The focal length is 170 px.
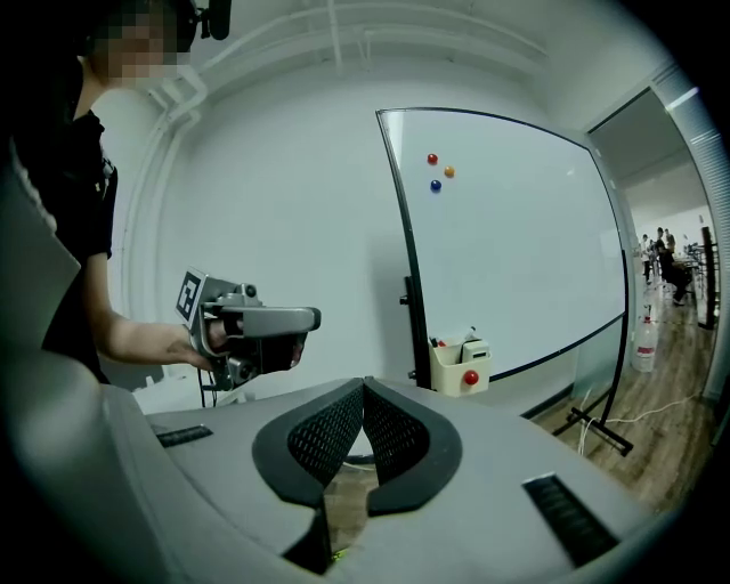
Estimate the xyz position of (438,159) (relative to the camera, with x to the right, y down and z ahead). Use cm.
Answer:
(21.5, -39.2, 42.0)

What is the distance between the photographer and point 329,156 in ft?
2.709

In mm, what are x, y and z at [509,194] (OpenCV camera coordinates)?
(446, -300, 406)

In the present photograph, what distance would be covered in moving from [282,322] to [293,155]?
3.663ft

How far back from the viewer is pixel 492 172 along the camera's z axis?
1.338 ft

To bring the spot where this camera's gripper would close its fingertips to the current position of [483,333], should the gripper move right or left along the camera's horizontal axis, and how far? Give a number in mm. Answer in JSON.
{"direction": "right", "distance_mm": 334}

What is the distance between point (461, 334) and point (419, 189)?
0.417 meters

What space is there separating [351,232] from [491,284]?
645 mm

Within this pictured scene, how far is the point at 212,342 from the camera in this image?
159 millimetres

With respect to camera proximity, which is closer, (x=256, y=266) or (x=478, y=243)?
(x=478, y=243)

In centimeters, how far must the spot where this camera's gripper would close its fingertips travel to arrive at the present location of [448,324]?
40.0

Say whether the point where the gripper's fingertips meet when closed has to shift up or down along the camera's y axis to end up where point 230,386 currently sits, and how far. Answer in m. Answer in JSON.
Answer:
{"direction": "down", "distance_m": 0.059}

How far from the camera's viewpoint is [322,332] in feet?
2.729

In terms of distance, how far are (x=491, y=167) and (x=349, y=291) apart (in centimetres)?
75.3

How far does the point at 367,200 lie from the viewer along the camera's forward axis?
831mm

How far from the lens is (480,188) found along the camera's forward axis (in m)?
0.414

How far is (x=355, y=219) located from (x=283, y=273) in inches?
17.95

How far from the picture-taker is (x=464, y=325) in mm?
429

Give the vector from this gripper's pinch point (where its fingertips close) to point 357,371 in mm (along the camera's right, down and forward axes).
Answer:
(-39, 367, 735)

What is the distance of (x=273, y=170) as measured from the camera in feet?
2.718

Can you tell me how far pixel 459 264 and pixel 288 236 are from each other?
31.29 inches

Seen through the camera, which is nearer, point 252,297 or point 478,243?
point 252,297

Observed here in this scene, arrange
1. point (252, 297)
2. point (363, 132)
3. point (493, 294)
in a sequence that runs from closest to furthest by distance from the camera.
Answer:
1. point (252, 297)
2. point (493, 294)
3. point (363, 132)

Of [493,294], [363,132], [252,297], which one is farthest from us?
[363,132]

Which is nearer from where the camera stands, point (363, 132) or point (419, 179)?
point (419, 179)

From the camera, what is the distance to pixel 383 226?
0.825m

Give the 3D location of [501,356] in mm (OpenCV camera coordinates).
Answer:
(401, 198, 419)
